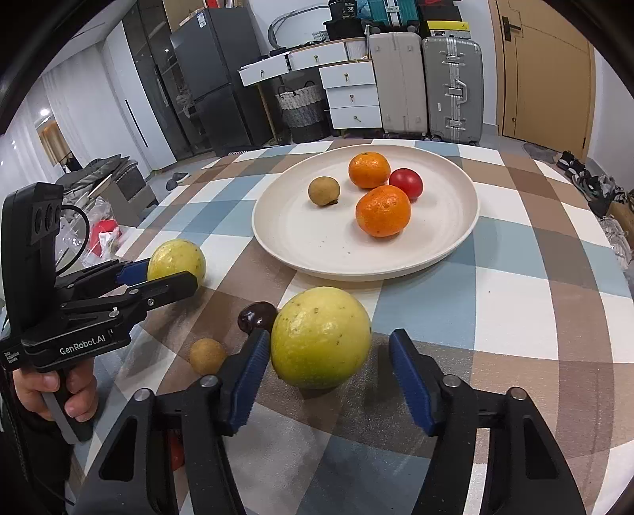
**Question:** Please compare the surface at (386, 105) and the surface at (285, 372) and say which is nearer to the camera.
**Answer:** surface at (285, 372)

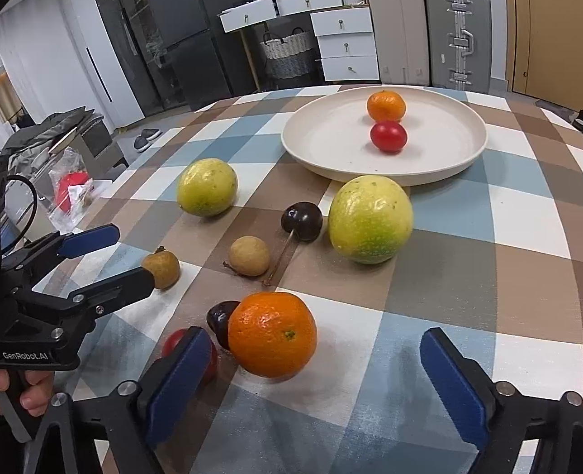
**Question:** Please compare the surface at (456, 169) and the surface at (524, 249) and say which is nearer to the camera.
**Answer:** surface at (524, 249)

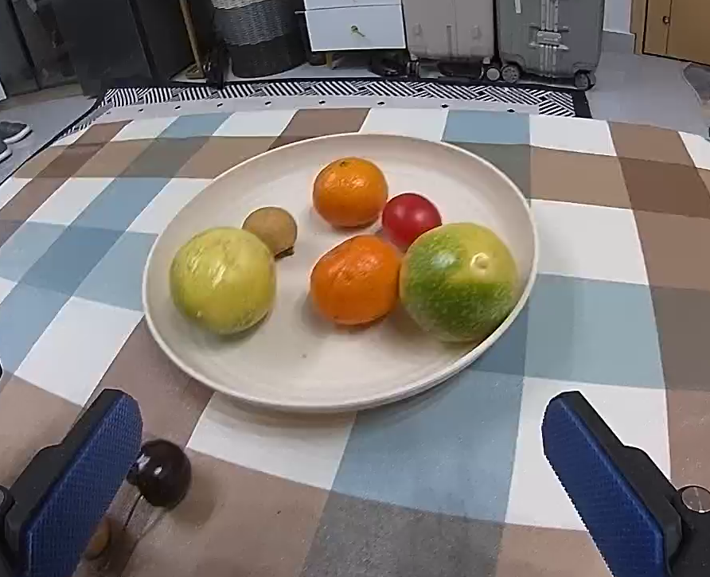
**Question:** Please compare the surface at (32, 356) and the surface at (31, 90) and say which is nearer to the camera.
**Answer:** surface at (32, 356)

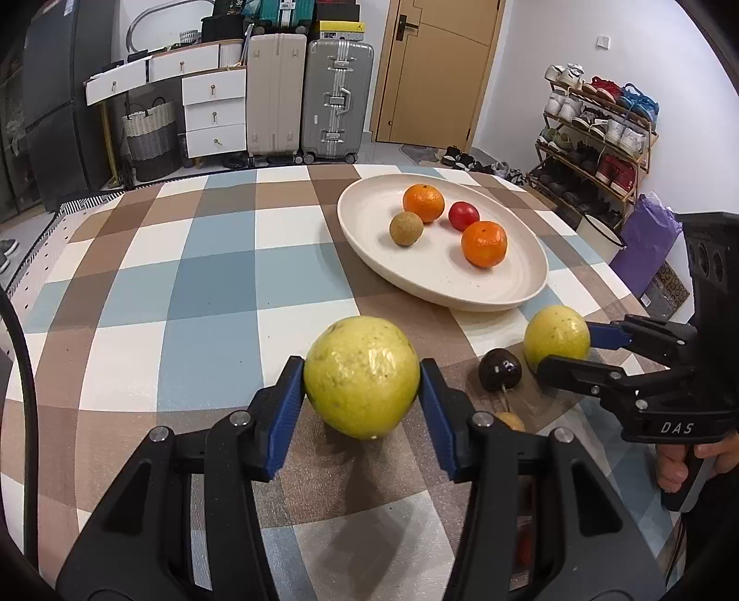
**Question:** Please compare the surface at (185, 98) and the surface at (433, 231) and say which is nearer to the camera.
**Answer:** surface at (433, 231)

